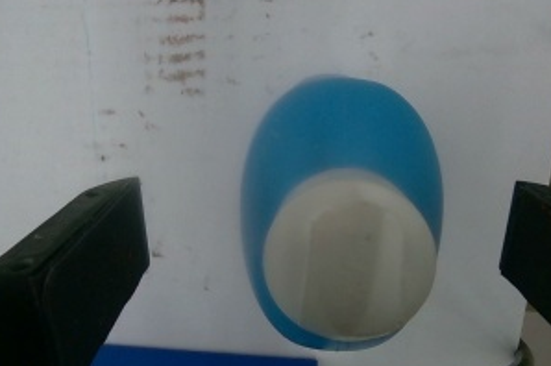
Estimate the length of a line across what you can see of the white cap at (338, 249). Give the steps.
Actual size ≈ 3.1 cm
Opposite edges: (278, 209), (421, 304)
Apparent size = sqrt((421 - 278)^2 + (304 - 209)^2) = 172 px
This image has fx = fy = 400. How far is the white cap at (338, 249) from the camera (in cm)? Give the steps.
Distance = focal length * actual size / apparent size = 400 * 3.1 / 172 = 7.2 cm
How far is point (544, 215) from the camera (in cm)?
8.4
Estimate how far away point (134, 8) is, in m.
0.24
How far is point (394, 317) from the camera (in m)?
0.07
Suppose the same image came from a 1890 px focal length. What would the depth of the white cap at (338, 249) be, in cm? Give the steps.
Distance = focal length * actual size / apparent size = 1890 * 3.1 / 172 = 34.1 cm
